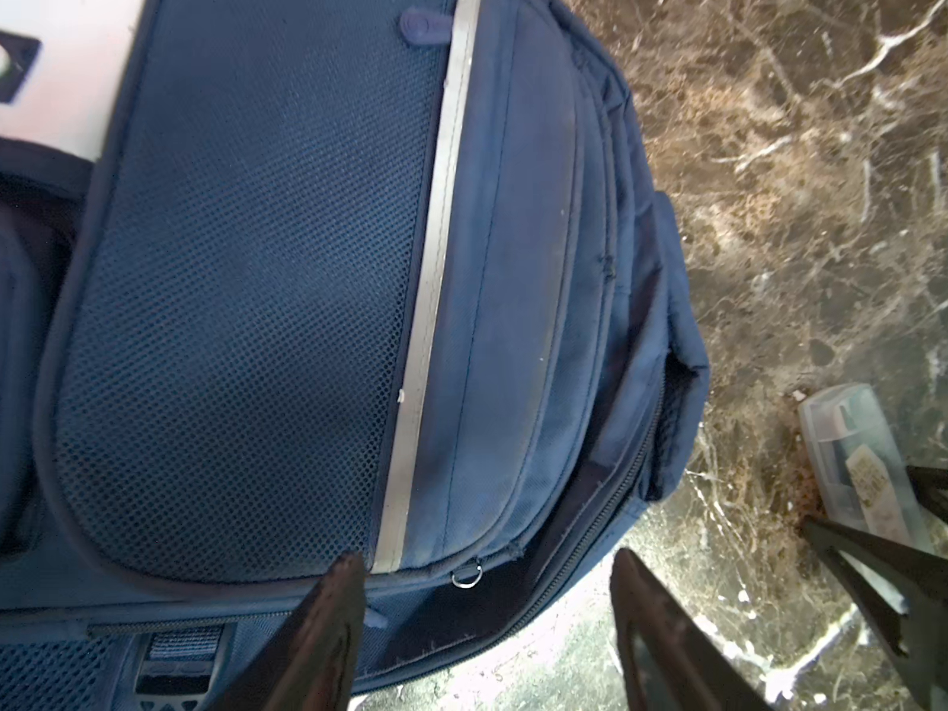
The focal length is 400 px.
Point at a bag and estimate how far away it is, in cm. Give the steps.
Position in the image: (374, 349)
Opposite edges: (41, 355), (704, 355)
Apparent size = 704 - 41 = 663 px
Actual size ≈ 23.9 cm
Depth = focal length * actual size / apparent size = 400 * 23.9 / 663 = 14.4 cm
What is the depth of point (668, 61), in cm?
26.4
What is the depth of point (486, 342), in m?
0.152
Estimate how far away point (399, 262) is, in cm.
15.0
